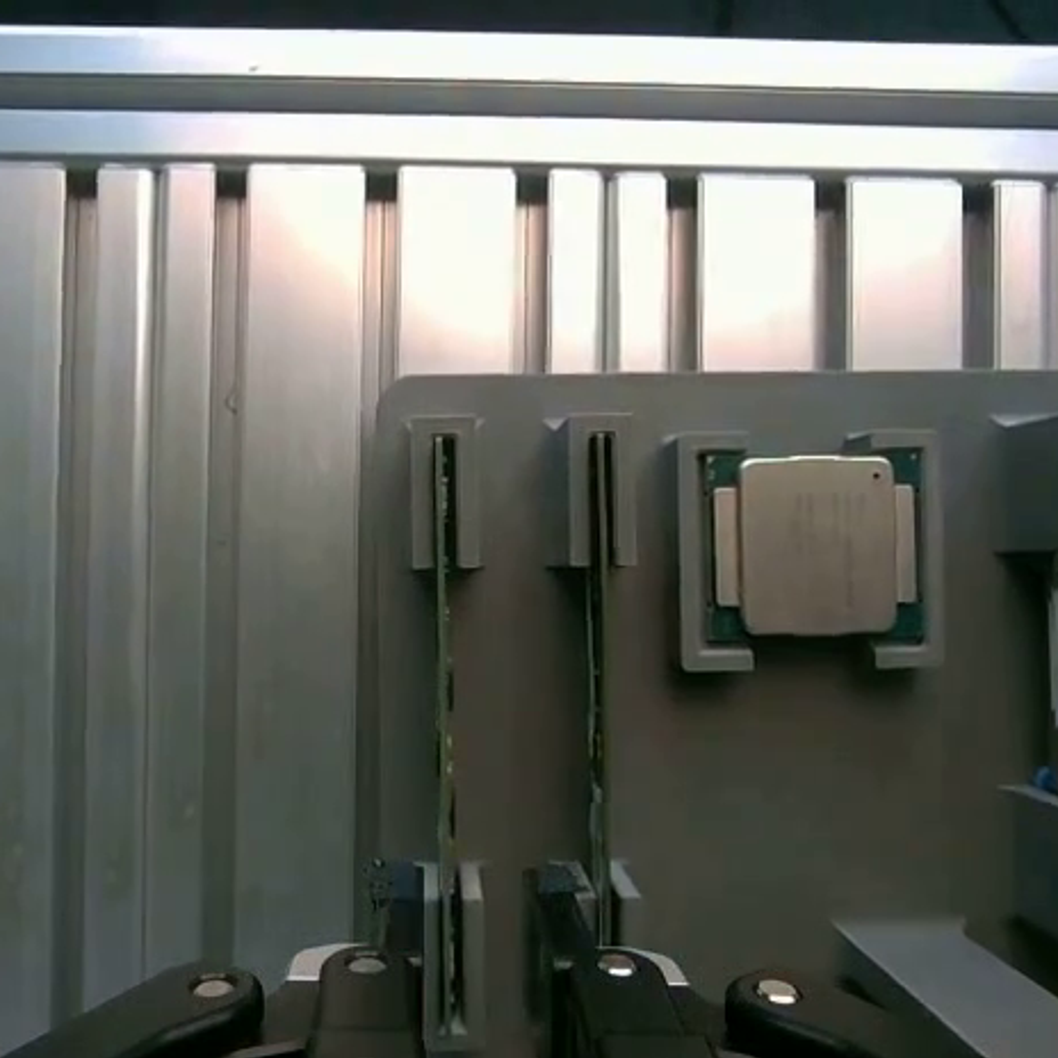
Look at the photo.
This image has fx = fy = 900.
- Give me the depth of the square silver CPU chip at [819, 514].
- Approximately 214 mm.
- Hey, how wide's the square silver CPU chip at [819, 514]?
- Approximately 38 mm.
